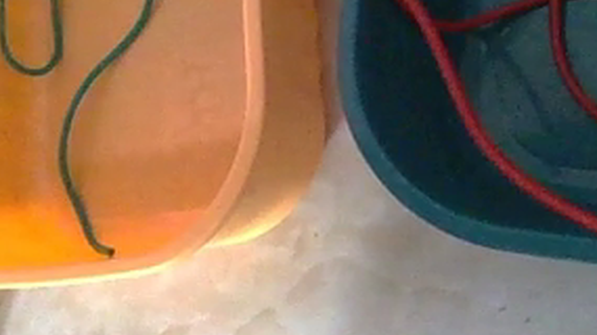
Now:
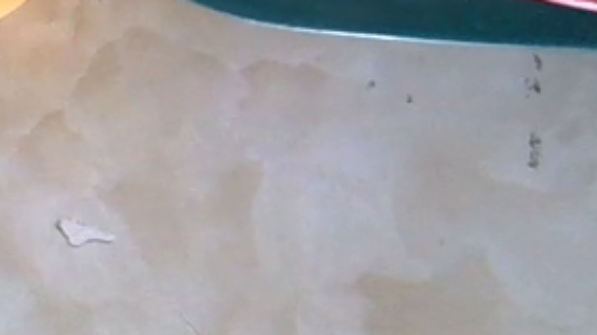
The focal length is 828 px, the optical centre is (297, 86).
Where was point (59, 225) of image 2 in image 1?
out of view
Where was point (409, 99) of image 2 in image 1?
[527, 320]
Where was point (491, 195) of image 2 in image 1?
out of view
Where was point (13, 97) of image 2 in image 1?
[238, 296]
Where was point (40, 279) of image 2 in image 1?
out of view
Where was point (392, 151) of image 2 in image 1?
out of view
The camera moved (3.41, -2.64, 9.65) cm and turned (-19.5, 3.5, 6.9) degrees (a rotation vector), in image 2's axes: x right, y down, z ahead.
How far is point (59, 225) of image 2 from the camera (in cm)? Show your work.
In image 1: out of view, so can't triangulate
Estimated depth ≈ 20.5 cm
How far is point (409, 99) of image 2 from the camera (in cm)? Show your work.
In image 1: (527, 320)
Lens distortion: small
Without the rotation = (527, 320) rotated by (19.5, -3.5, -6.9) degrees = (475, 7)
Shift in y = 7 - 99 = -92 px
Pixels from centre = 7 - 86 = -79 px
Depth = (focal length * move down - pixels from centre * move ahead) / shift = (828 * (-2.64) - (-79) * 9.65) / (-92) = (-2185.92 - (-762.35)) / (-92) = -1423.57 / (-92) = 15.5 cm
